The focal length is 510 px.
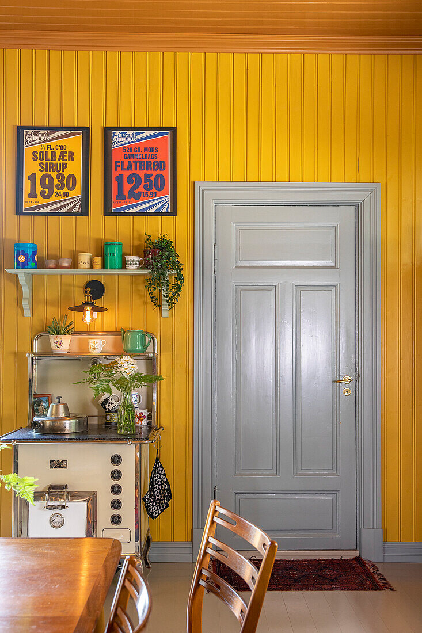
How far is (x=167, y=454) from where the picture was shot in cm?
320

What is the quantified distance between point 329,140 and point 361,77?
45 centimetres

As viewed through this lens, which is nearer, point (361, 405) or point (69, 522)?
point (69, 522)

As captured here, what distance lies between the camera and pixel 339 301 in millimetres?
3271

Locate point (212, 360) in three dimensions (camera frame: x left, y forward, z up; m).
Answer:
(-0.01, 3.21, -0.27)

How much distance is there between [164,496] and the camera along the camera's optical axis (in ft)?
9.59

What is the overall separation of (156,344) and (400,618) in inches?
75.8

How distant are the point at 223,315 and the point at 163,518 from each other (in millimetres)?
1310

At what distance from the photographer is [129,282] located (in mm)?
3225

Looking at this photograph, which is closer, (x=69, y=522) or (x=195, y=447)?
(x=69, y=522)

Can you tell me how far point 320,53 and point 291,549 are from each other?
3.11 m

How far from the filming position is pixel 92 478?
2.68 metres

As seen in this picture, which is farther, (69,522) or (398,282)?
(398,282)

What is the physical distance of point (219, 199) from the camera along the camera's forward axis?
3229 millimetres

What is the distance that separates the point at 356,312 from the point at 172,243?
1243 mm

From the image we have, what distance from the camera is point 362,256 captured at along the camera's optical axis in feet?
10.7

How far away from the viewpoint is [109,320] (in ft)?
10.5

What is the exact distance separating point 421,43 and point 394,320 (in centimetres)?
174

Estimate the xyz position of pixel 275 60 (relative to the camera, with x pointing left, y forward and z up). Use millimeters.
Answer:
(-407, 3244, 1614)

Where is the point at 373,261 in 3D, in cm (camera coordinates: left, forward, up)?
(-103, 325, 35)

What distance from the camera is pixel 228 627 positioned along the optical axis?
2.41 meters
